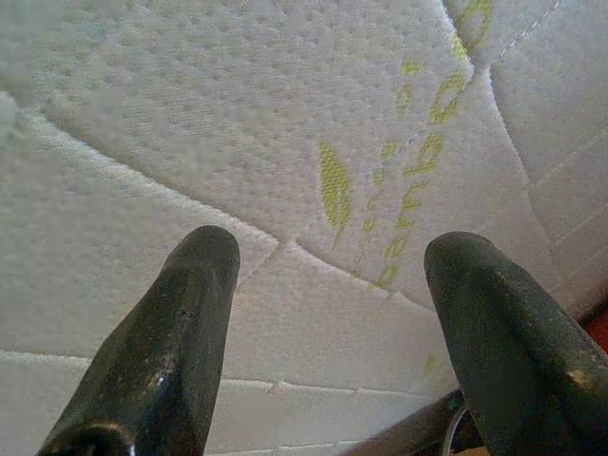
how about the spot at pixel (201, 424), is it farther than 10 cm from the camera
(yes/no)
No.
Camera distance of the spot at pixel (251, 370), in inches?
10.8 in.
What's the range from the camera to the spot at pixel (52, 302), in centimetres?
16.9 cm.
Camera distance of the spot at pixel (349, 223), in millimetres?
201 mm.
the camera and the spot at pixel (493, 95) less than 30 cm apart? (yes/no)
Yes.
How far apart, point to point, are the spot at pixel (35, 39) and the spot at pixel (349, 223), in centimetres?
14.5 cm.
